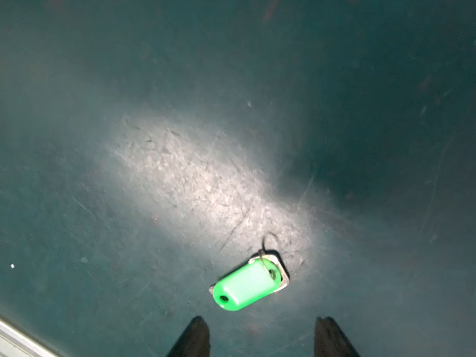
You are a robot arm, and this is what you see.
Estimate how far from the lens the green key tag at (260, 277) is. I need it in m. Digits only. 0.152
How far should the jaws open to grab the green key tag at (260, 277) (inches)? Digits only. 0.9
